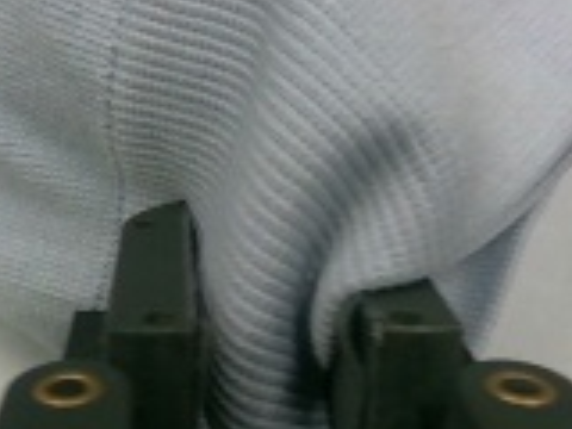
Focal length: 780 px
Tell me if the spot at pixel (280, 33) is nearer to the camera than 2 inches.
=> No
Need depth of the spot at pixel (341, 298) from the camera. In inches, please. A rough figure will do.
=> The camera's distance to the spot at pixel (341, 298) comes out to 4 inches.
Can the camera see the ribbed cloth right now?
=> Yes
